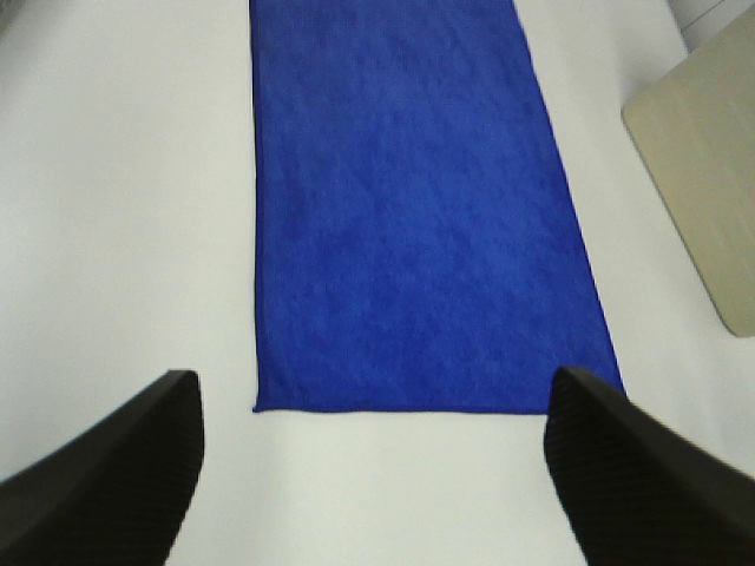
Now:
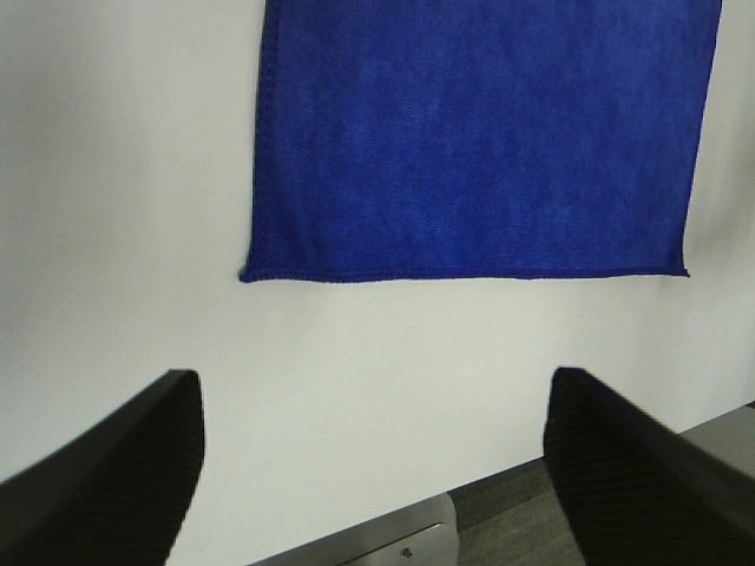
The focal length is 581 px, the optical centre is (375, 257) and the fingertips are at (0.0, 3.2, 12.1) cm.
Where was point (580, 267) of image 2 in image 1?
[523, 405]
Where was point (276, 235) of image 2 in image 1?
[273, 383]
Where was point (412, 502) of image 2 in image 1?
out of view
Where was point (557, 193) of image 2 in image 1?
[481, 352]
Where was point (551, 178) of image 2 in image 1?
[472, 342]
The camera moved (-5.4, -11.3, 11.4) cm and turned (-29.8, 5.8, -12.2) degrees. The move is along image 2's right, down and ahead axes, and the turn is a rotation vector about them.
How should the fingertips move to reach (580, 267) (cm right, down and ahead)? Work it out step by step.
Match in image 1: (523, 405)
Lens distortion: small
Corrected for the turn = (523, 405) rotated by (29.8, -5.8, 12.2) degrees = (459, 120)
Shift in y = 120 − 267 = -147 px
Pixels from centre = 120 − 257 = -137 px
Depth = (focal length × move down − pixels from centre × move ahead) ÷ shift = (581 × (-11.3) − (-137) × 11.4) ÷ (-147) = (-6565.3 − (-1561.8)) ÷ (-147) = -5003.5 ÷ (-147) = 34.0 cm
Right of the camera = (x − centre x) × depth ÷ focal length = (580 − 375) × 34.0 ÷ 581 = 12.0 cm
Down from the camera = (y − centre y) × depth ÷ focal length = (267 − 257) × 34.0 ÷ 581 = 0.6 cm
Offset = (right, down, depth) − fingertips = (12.0, 0.6, 34.0) − (0.0, 3.2, 12.1) = (12.0, -2.6, 21.9) cm
Would the fingertips close on that exact spot? no
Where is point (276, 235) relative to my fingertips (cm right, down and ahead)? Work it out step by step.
Match in image 1: (273, 383)
Lens distortion: small
Corrected for the turn = (273, 383) rotated by (29.8, -5.8, 12.2) degrees = (213, 41)
Shift in y = 41 − 235 = -194 px
Pixels from centre = 41 − 257 = -216 px
Depth = (focal length × move down − pixels from centre × move ahead) ÷ shift = (581 × (-11.3) − (-216) × 11.4) ÷ (-194) = (-6565.3 − (-2462.4)) ÷ (-194) = -4102.9 ÷ (-194) = 21.1 cm
Right of the camera = (x − centre x) × depth ÷ focal length = (276 − 375) × 21.1 ÷ 581 = -3.6 cm
Down from the camera = (y − centre y) × depth ÷ focal length = (235 − 257) × 21.1 ÷ 581 = -0.8 cm
Offset = (right, down, depth) − fingertips = (-3.6, -0.8, 21.1) − (0.0, 3.2, 12.1) = (-3.6, -4.0, 9.0) cm
Would the fingertips close on that exact spot? no
